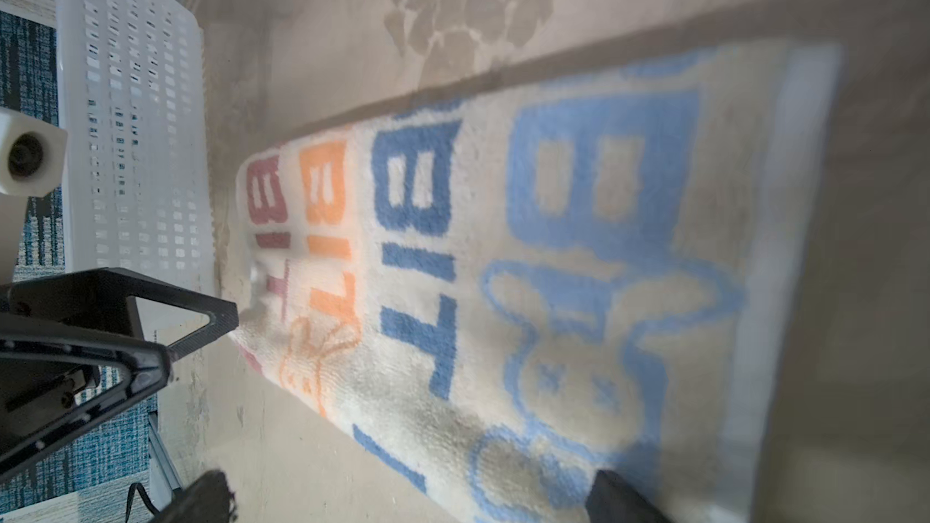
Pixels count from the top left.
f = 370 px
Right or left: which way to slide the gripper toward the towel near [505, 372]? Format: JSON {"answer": "right"}
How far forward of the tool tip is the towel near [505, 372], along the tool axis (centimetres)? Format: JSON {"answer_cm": 4.0}
